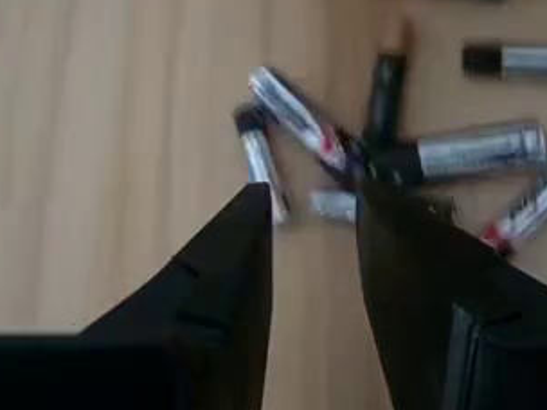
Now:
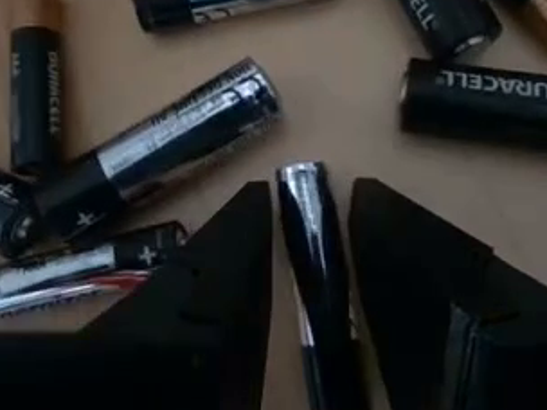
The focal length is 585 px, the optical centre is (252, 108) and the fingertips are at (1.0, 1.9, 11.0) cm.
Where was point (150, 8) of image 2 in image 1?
[472, 54]
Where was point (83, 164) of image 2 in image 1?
[408, 148]
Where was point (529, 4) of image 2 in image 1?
out of view
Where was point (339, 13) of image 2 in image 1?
out of view
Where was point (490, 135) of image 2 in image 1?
out of view
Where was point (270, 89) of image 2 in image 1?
[544, 141]
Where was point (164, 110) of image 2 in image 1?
[467, 128]
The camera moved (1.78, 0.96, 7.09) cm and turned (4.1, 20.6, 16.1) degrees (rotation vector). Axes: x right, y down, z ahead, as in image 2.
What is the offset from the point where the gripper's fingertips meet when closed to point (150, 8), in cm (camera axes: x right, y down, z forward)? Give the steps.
In image 1: (472, 54)
Lens distortion: small
Corrected for the turn = (472, 54) rotated by (-4.1, -20.6, -16.1) degrees = (238, 71)
Shift in x = 238 − 150 = 88 px
Pixels from centre = 238 − 252 = -14 px
Depth = (focal length × move right − pixels from centre × move ahead) / shift = (585 × 1.78 − (-14) × 7.09) / 88 = (1041.3 − (-99.26)) / 88 = 1140.56 / 88 = 13.0 cm
Right of the camera = (x − centre x) × depth / focal length = (150 − 252) × 13.0 / 585 = -2.3 cm
Down from the camera = (y − centre y) × depth / focal length = (8 − 108) × 13.0 / 585 = -2.2 cm
Offset = (right, down, depth) − fingertips = (-2.3, -2.2, 13.0) − (1.0, 1.9, 11.0) = (-3.3, -4.1, 2.0) cm
Would the fingertips close on that exact spot? no
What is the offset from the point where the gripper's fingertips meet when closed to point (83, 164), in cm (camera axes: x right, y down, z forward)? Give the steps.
In image 1: (408, 148)
Lens distortion: small
Corrected for the turn = (408, 148) rotated by (-4.1, -20.6, -16.1) degrees = (207, 174)
Shift in x = 207 − 83 = 124 px
Pixels from centre = 207 − 252 = -45 px
Depth = (focal length × move right − pixels from centre × move ahead) / shift = (585 × 1.78 − (-45) × 7.09) / 124 = (1041.3 − (-319.05)) / 124 = 1360.35 / 124 = 11.0 cm
Right of the camera = (x − centre x) × depth / focal length = (83 − 252) × 11.0 / 585 = -3.2 cm
Down from the camera = (y − centre y) × depth / focal length = (164 − 108) × 11.0 / 585 = 1.1 cm
Offset = (right, down, depth) − fingertips = (-3.2, 1.1, 11.0) − (1.0, 1.9, 11.0) = (-4.2, -0.8, 0.0) cm
Would the fingertips close on that exact spot? maybe
